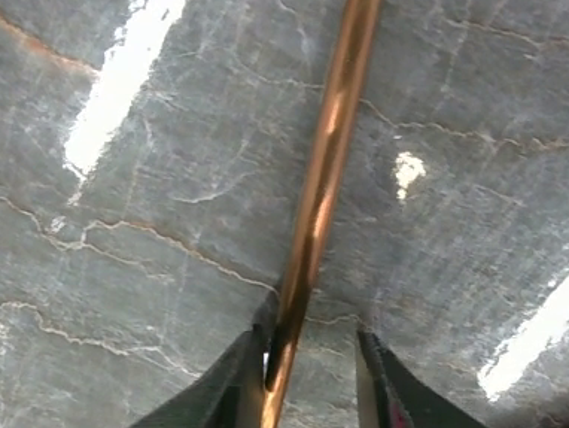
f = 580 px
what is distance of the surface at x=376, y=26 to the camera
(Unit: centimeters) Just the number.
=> 12.7
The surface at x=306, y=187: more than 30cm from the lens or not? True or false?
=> false
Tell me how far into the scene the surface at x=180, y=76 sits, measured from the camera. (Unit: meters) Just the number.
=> 0.132
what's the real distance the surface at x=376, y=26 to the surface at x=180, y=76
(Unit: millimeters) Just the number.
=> 44
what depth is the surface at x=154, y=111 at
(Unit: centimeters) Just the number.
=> 13.5
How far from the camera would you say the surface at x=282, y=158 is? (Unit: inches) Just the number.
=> 5.4
